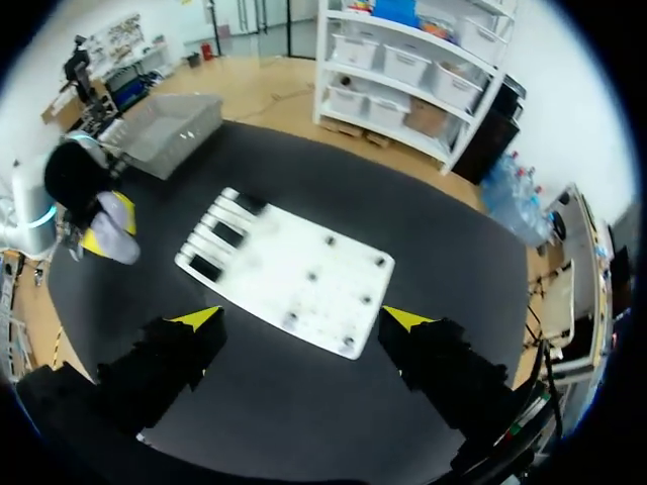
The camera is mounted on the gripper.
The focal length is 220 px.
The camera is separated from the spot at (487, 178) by 127.5 centimetres.
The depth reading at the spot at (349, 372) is 23.5 centimetres.
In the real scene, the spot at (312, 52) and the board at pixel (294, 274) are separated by 356.8 centimetres, point to point.
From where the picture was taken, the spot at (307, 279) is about 28.6 centimetres away.
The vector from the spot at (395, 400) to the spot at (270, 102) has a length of 227.5 centimetres.
